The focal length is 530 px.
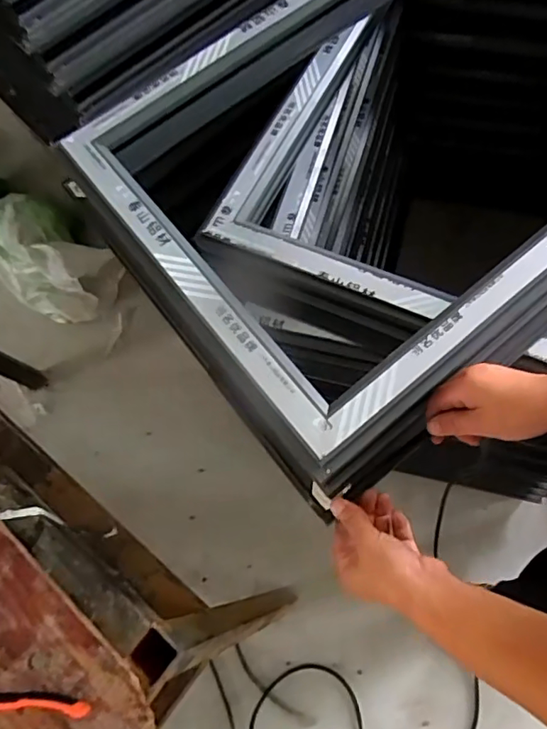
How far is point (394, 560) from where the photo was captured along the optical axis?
42.3cm

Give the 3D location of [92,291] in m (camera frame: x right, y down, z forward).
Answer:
(-0.469, -0.204, 1.570)

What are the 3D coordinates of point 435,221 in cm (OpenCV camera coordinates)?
(50.0, -43.1, 152.2)

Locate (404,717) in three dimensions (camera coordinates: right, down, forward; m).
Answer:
(0.307, 0.787, 1.173)

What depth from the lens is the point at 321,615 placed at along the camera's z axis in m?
1.292

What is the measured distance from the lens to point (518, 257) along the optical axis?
47.5 cm

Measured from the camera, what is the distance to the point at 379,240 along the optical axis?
4.127 ft

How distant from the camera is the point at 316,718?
122.6 cm

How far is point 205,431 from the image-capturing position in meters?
1.511

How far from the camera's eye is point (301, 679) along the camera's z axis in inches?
49.43

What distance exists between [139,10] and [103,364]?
97.5 centimetres

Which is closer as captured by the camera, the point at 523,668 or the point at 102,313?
the point at 523,668

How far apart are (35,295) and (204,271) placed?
3.989 ft

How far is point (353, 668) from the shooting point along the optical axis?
4.050ft

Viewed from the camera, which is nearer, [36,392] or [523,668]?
[523,668]

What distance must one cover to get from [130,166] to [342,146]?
0.363 meters

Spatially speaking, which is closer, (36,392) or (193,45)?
(193,45)

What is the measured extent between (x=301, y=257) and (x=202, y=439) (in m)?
0.972

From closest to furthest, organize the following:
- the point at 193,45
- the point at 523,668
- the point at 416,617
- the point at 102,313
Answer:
1. the point at 523,668
2. the point at 416,617
3. the point at 193,45
4. the point at 102,313

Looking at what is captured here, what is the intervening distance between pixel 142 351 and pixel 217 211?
1.029 m

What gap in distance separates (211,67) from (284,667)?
1.235 meters

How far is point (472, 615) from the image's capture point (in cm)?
37.2

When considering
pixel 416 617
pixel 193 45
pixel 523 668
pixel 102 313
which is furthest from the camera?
pixel 102 313
